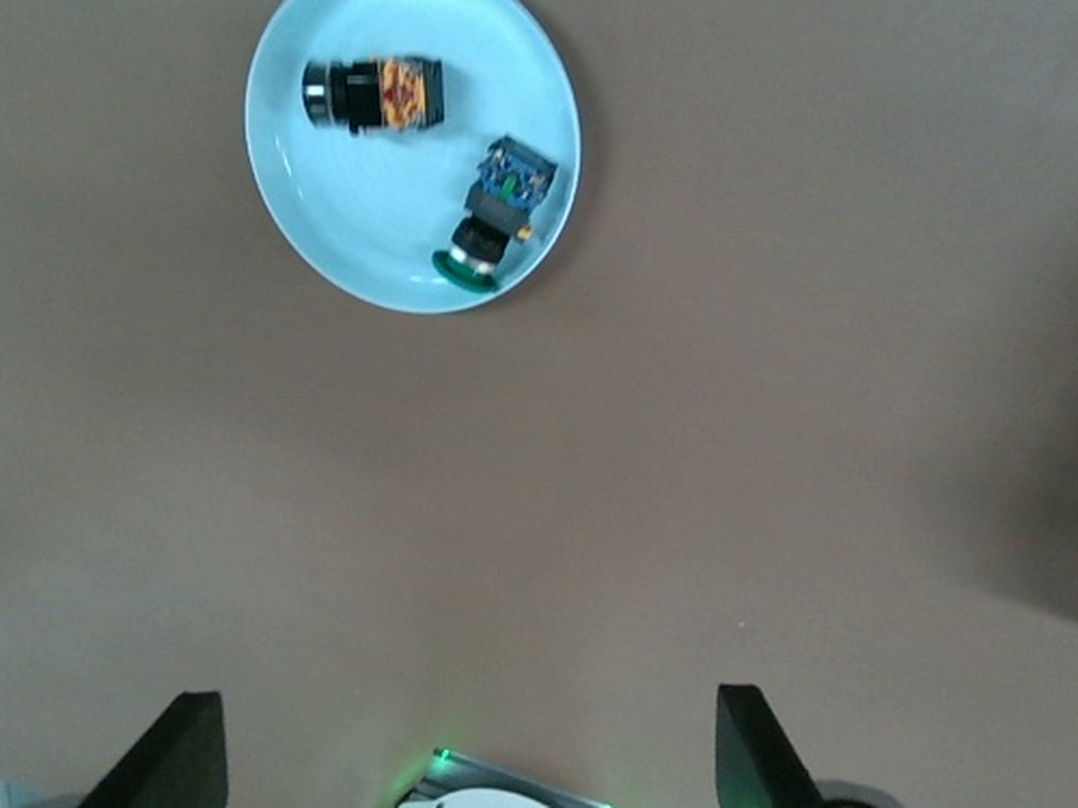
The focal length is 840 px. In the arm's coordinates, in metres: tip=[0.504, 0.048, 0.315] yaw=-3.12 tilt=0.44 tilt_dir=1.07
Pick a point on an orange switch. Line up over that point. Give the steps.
Orange switch: at (404, 93)
Where the gripper would land: (645, 237)
Error right in the image ≈ -0.119 m
Error up in the image ≈ 0.077 m
Image right, in the arm's axes = (cos(yaw), sin(yaw)) = (cos(-3.12), sin(-3.12)) = (-1.000, -0.022)
Image up, in the arm's axes = (-sin(yaw), cos(yaw)) = (0.022, -1.000)
Move = error right · image right + error up · image up = -0.119 · (-1.000, -0.022) + 0.077 · (0.022, -1.000) = (0.121, -0.074) m
New position = tip + move = (0.504, 0.048) + (0.121, -0.074) = (0.625, -0.026) m
Length of the move = √(0.121² + (-0.074)²) = 0.142 m
Already lined up (within 0.02 m)? 0.142 ≥ 0.02, so no
